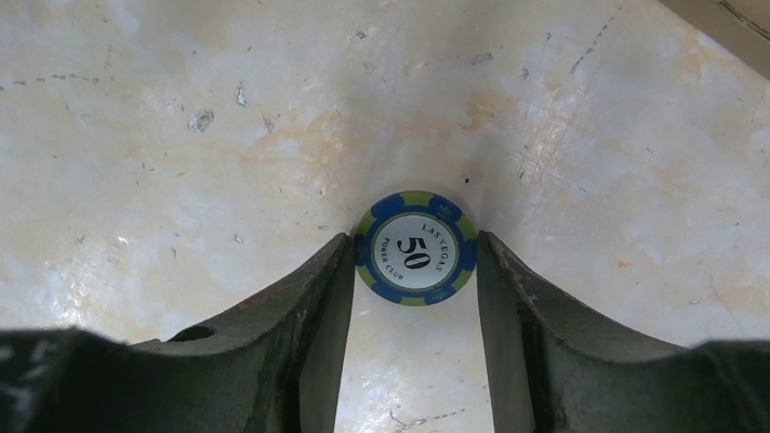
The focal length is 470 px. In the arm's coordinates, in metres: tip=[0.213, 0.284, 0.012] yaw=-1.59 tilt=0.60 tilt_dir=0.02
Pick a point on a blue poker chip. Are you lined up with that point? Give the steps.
Blue poker chip: pixel (416, 233)
Going straight down, the gripper lands at: (416, 241)
Error right in the picture ≈ 0.001 m
Error up in the picture ≈ 0.004 m
Picture right, in the arm's axes = (cos(yaw), sin(yaw)) = (cos(-1.59), sin(-1.59)) = (-0.019, -1.000)
Picture up, in the arm's axes = (-sin(yaw), cos(yaw)) = (1.000, -0.019)
Move = error right * picture right + error up * picture up = 0.001 * (-0.019, -1.000) + 0.004 * (1.000, -0.019) = (0.004, -0.001) m
Goal = tip + move = (0.213, 0.284) + (0.004, -0.001) = (0.217, 0.283) m
Length of the move = sqrt(0.004^2 + (-0.001)^2) = 0.004 m
Lined up (within 0.02 m)? 0.004 < 0.02, so yes
